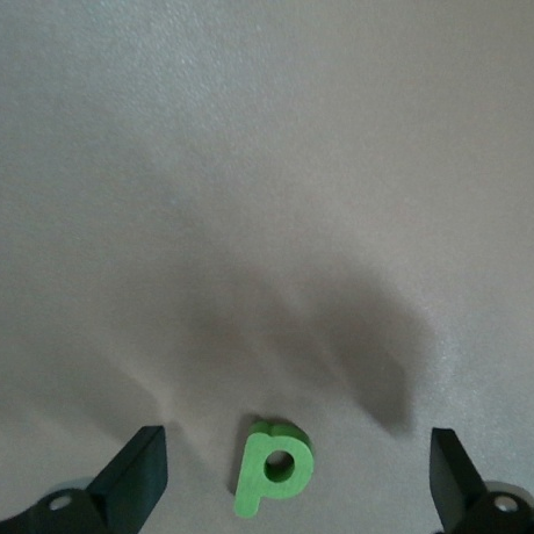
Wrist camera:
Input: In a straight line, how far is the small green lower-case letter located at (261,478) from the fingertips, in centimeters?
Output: 1.7
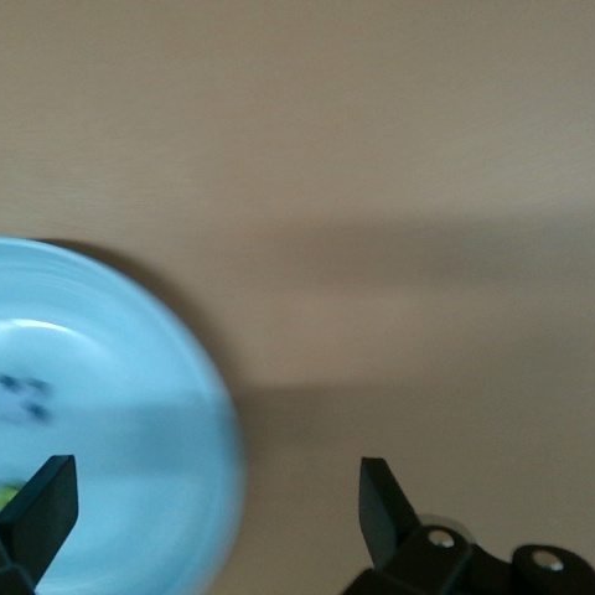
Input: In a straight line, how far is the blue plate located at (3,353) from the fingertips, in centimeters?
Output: 12.8
